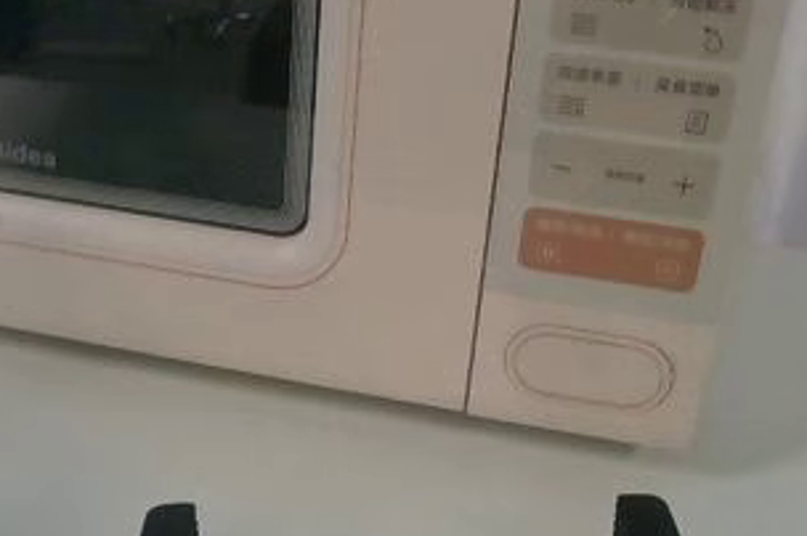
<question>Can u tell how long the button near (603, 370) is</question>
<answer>6 centimeters.</answer>
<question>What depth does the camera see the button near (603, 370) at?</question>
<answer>36 centimeters.</answer>
